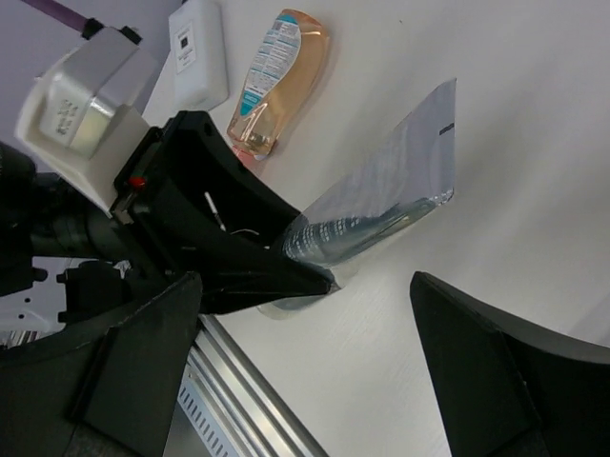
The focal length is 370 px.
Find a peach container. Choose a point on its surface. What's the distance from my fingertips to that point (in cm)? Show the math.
Where the fingertips would meet: at (304, 281), depth ≈ 14.9 cm
Peach container: at (281, 80), depth ≈ 42.6 cm
Ahead = object depth - fingertip depth = 42.6 - 14.9 = 27.7 cm
Right of the fingertips ≈ -2.9 cm
Down from the fingertips ≈ -19.4 cm
Straight-line distance = √(ahead² + right² + down²) = √(27.7² + (-2.9)² + (-19.4)²) = 33.9 cm
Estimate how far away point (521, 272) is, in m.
0.311
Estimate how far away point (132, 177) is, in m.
0.184
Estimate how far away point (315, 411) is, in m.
0.407
